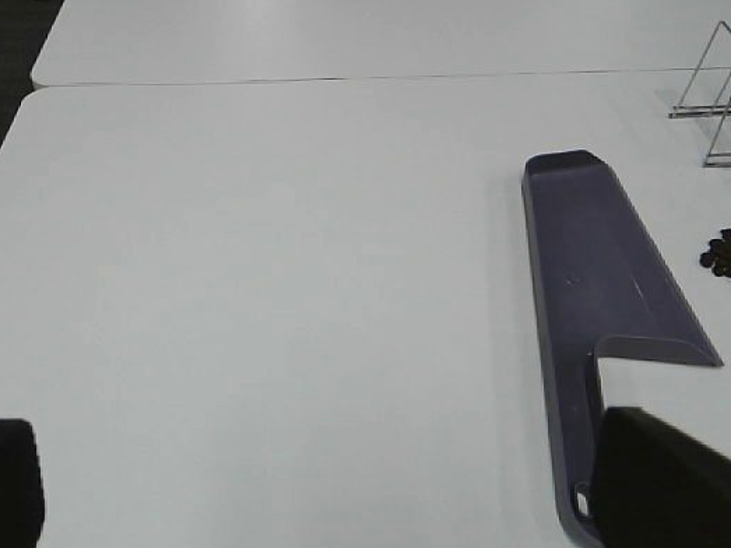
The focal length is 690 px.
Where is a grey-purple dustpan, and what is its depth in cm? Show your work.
Pixel: (597, 284)
Opposite edges: (541, 354), (706, 336)
Size in the image = √((706 - 541)² + (354 - 336)²) = 166 px
True size ≈ 11.6 cm
Depth = focal length × true size / size in the image = 690 × 11.6 / 166 = 48.2 cm
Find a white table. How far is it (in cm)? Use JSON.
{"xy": [263, 284], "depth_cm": 50.0}
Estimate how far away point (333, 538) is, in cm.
38.0
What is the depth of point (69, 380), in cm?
44.5
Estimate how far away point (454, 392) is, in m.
0.441
